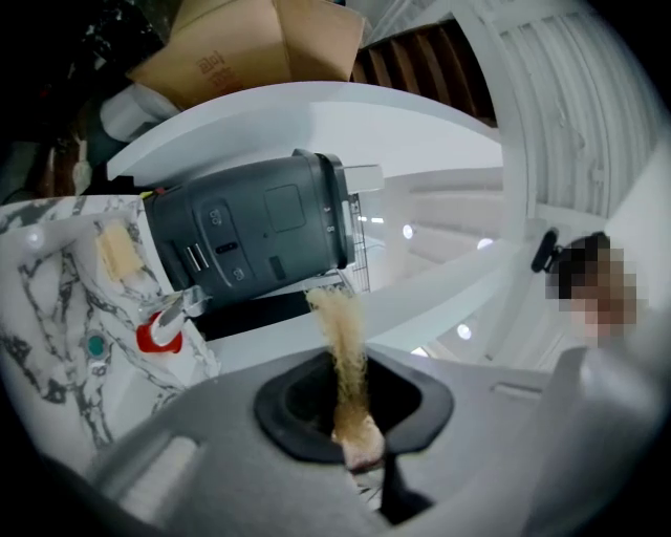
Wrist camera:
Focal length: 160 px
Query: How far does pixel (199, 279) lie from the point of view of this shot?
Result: 546mm
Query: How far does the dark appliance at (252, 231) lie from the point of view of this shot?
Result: 561mm
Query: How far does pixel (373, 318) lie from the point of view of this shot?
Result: 603mm
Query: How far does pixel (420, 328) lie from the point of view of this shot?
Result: 601mm
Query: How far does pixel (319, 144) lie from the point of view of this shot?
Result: 820mm
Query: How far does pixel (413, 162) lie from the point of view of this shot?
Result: 1647mm
